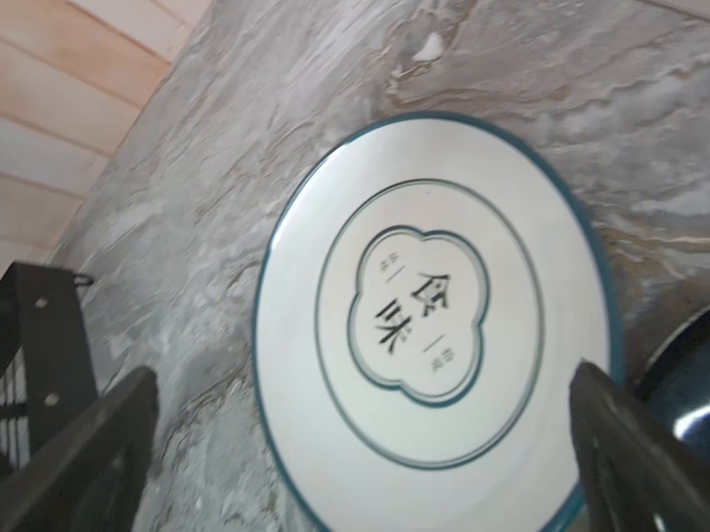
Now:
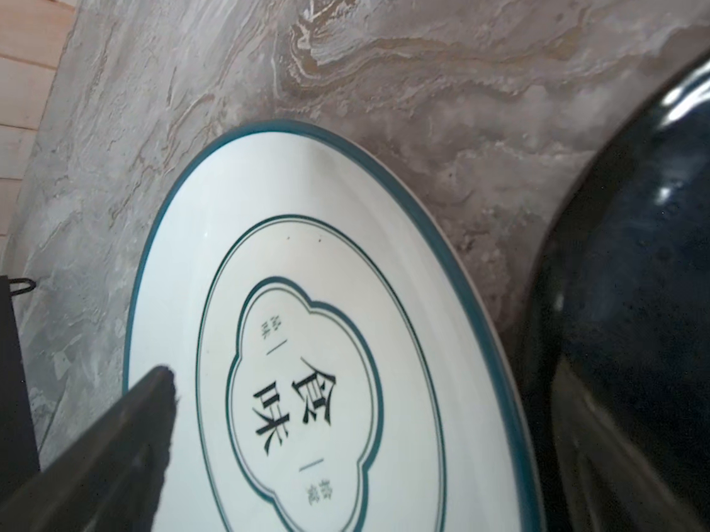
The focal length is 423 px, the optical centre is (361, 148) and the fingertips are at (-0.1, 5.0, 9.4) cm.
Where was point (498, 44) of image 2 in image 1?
[523, 92]
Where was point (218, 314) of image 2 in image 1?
[338, 267]
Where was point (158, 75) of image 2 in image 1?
[259, 109]
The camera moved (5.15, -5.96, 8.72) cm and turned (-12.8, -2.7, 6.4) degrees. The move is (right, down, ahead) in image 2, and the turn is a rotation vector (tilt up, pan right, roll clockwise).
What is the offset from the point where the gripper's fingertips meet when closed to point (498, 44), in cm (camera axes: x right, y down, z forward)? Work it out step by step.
Match in image 1: (523, 92)
Lens distortion: small
With the camera's turn undone = (523, 92) rotated by (12.8, 2.7, -6.4) degrees = (544, -32)
Disparity in y = -32 - 44 = -76 px
Pixels from centre = -32 - 148 = -180 px
Depth = (focal length * move down - pixels from centre * move ahead) / disparity = (423 * (-5.96) - (-180) * 8.72) / (-76) = (-2521.08 - (-1569.6)) / (-76) = -951.48 / (-76) = 12.5 cm
Right of the camera: about 4.1 cm
Down from the camera: about -2.9 cm
Offset = (right, down, depth) - fingertips = (4.1, -2.9, 12.5) - (-0.1, 5.0, 9.4) = (4.2, -7.9, 3.1) cm
Would the fingertips close on that exact spot? no
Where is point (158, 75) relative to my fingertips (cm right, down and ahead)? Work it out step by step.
Match in image 1: (259, 109)
Lens distortion: small
With the camera's turn undone = (259, 109) rotated by (12.8, 2.7, -6.4) degrees = (267, 22)
Disparity in x = 267 - 158 = 109 px
Pixels from centre = 267 - 361 = -94 px
Depth = (focal length * move right - pixels from centre * move ahead) / disparity = (423 * 5.15 - (-94) * 8.72) / 109 = (2178.45 - (-819.68)) / 109 = 2998.13 / 109 = 27.5 cm
Right of the camera: about -13.2 cm
Down from the camera: about -4.4 cm
Offset = (right, down, depth) - fingertips = (-13.2, -4.4, 27.5) - (-0.1, 5.0, 9.4) = (-13.1, -9.4, 18.1) cm
Would the fingertips close on that exact spot? no
